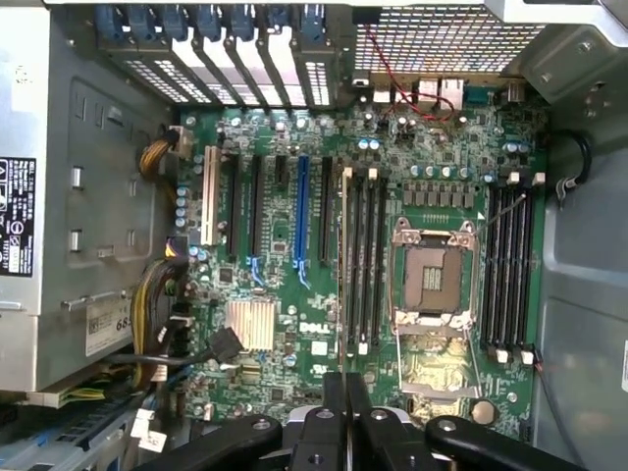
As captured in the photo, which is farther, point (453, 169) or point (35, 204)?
point (453, 169)

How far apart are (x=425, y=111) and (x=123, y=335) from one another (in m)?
0.308

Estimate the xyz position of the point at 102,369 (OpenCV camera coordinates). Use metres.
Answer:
(-0.178, 0.109, 0.324)

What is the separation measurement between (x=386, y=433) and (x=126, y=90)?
28.7cm

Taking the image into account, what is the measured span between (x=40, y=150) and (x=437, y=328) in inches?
12.12

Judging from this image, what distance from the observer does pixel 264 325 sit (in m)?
0.341

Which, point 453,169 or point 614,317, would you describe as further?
point 453,169

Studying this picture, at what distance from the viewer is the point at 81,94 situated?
0.232 metres

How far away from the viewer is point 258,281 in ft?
1.094

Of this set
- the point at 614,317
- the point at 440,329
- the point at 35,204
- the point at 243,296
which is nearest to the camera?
the point at 35,204

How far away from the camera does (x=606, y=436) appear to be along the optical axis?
0.242 metres

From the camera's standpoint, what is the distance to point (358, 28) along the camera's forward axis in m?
0.241

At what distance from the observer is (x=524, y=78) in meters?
0.301

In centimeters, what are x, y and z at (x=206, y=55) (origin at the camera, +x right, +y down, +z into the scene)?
(-6.9, -11.9, 24.7)

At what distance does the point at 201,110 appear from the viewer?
13.80 inches

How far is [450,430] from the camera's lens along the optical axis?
91mm

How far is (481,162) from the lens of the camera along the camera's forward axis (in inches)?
13.12

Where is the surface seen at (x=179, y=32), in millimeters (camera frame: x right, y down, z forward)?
(-80, -124, 229)

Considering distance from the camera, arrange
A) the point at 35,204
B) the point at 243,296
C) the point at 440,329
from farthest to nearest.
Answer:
the point at 243,296 > the point at 440,329 > the point at 35,204

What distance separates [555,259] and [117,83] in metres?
0.364

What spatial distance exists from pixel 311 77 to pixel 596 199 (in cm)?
22.0

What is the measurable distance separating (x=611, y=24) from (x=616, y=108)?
71 mm

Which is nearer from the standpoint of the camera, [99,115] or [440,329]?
[99,115]
